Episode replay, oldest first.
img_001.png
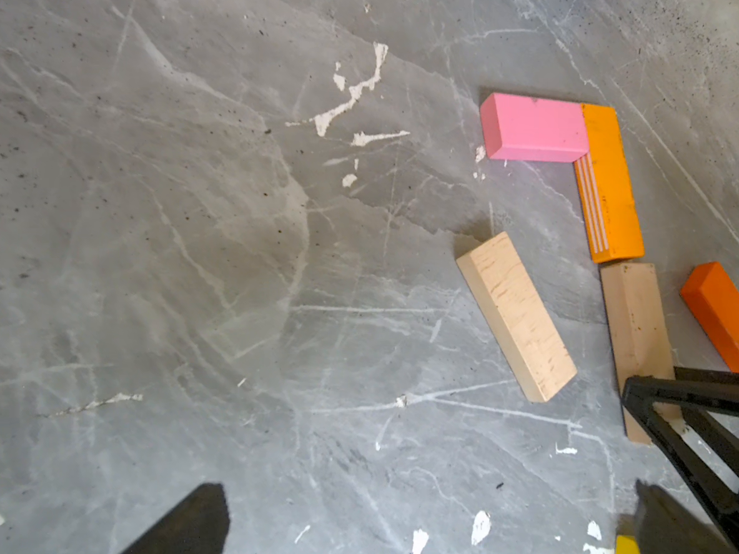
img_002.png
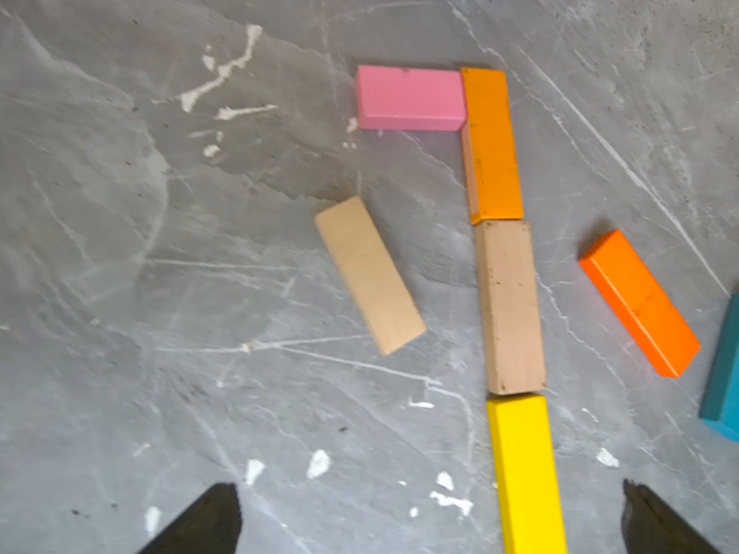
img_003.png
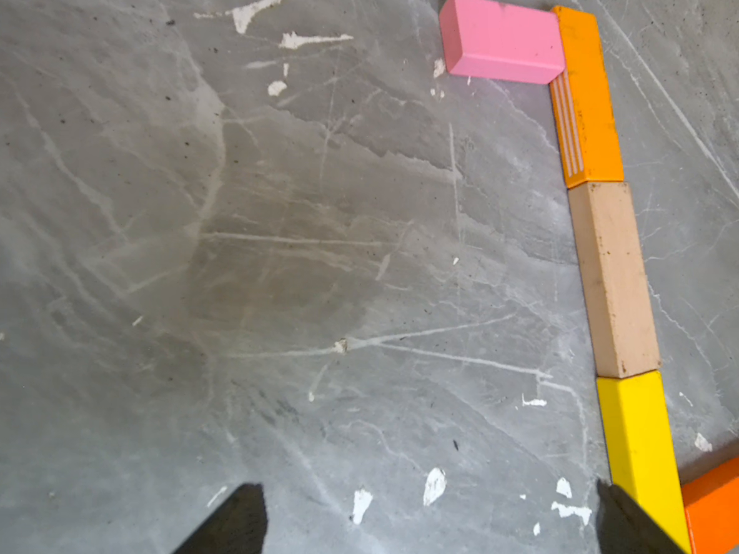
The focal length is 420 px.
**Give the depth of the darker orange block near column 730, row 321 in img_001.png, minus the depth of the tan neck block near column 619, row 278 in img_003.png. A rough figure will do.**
6cm

